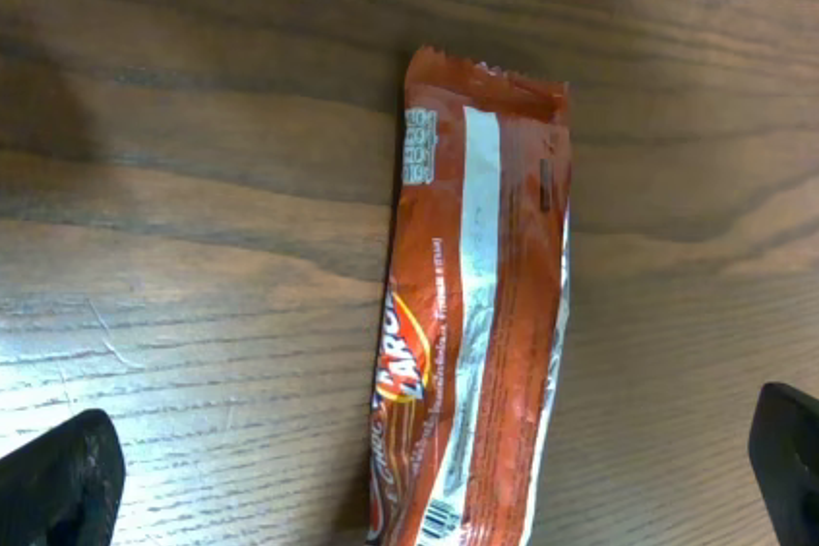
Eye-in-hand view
> how much further does the gripper need to advance to be level with the red-orange packet seen at [477, 293]
(in cm)
6.0
> What left-right shift would put the TCP in line with the red-orange packet seen at [477, 293]? (in cm) Positive means right.
1.4
